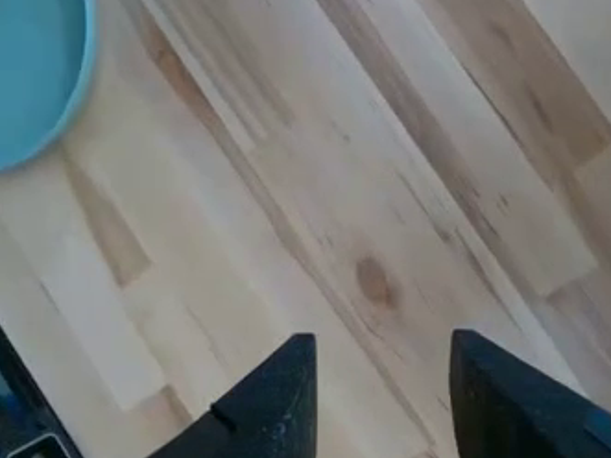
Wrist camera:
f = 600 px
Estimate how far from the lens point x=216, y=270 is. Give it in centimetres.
38.3

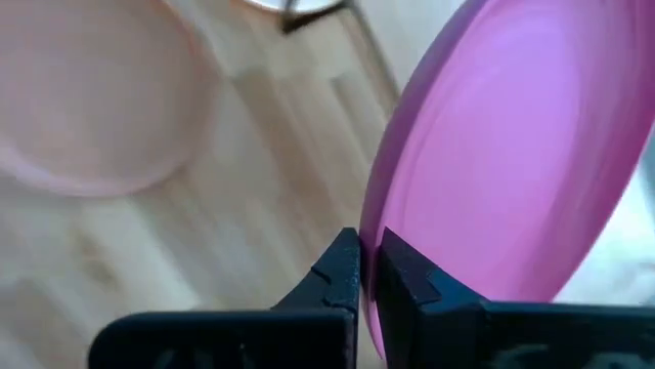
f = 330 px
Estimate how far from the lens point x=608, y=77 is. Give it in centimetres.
15.8

